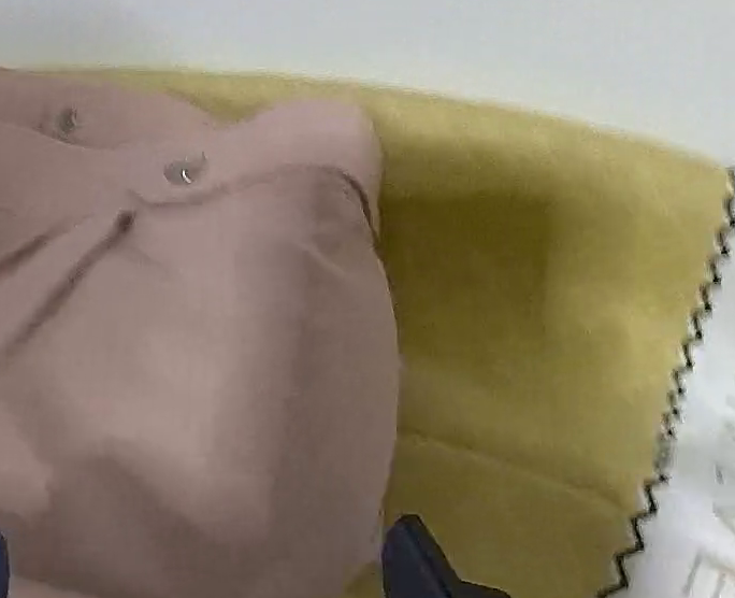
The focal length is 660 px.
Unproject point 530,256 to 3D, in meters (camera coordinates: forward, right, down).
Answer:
(0.219, 0.055, -0.015)

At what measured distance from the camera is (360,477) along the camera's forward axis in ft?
0.57

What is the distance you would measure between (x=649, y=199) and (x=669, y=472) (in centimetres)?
8.1

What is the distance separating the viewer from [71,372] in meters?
0.18

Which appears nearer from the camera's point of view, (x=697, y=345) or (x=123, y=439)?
(x=123, y=439)

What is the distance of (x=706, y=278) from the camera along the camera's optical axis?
0.19 metres

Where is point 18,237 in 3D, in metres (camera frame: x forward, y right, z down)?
(0.226, -0.129, -0.026)

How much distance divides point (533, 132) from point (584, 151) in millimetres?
17

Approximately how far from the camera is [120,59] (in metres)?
0.28

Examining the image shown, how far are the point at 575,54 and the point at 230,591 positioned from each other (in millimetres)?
179

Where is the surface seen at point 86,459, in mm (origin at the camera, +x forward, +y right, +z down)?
(158, -72, 42)

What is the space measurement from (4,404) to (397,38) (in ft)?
0.57

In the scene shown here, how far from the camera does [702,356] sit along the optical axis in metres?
0.20

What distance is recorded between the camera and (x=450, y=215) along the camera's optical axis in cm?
22.6

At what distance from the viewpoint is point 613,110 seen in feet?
0.64

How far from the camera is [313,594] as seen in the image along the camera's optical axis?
6.17 inches

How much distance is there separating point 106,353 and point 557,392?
0.14m

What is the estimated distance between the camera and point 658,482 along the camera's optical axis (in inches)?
7.02

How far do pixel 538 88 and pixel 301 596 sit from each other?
6.51 inches

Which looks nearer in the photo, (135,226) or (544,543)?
(544,543)
